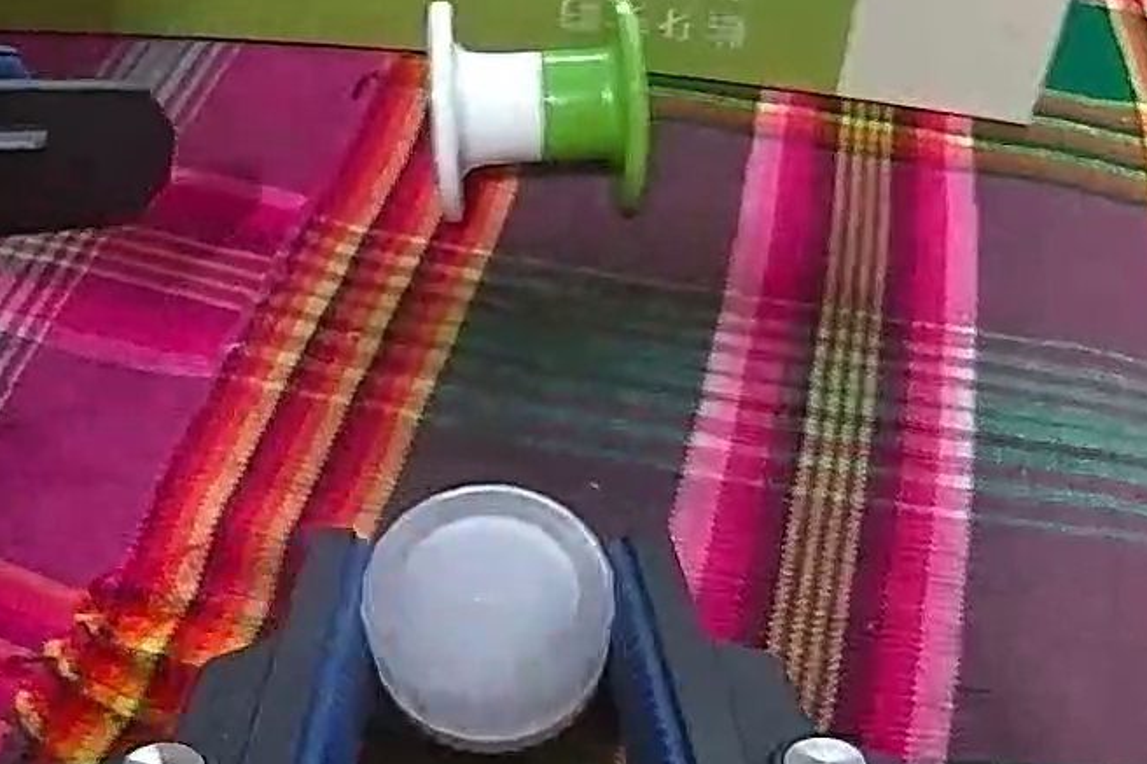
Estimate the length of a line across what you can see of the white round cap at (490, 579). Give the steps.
Physical span: about 2.9 cm
Edge pixels: (490, 485), (490, 754)
Apparent span = 754 - 485 = 269 px
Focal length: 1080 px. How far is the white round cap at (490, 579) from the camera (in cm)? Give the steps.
Distance = focal length * physical span / apparent span = 1080 * 2.9 / 269 = 11.6 cm
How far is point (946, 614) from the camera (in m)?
0.12
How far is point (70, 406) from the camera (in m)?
0.15
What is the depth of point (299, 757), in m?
0.08
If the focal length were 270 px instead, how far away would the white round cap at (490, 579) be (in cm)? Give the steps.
Distance = focal length * physical span / apparent span = 270 * 2.9 / 269 = 2.9 cm
